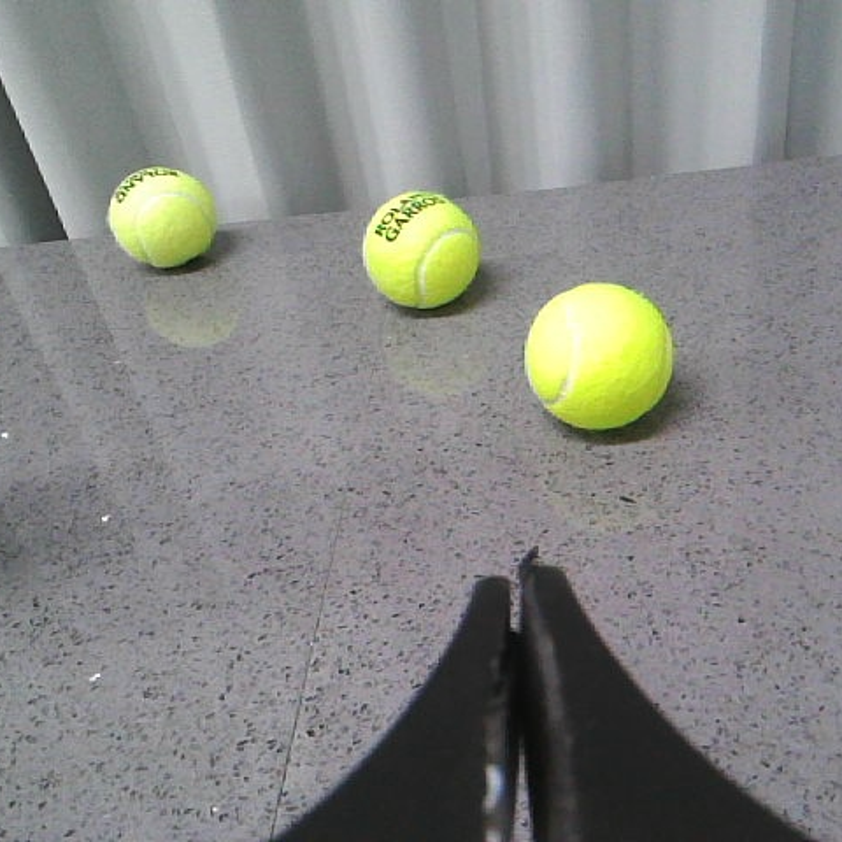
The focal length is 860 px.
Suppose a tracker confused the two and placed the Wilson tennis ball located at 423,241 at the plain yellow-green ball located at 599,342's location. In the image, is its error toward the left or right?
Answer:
Right
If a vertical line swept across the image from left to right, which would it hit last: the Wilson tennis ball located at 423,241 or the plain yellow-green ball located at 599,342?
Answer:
The plain yellow-green ball
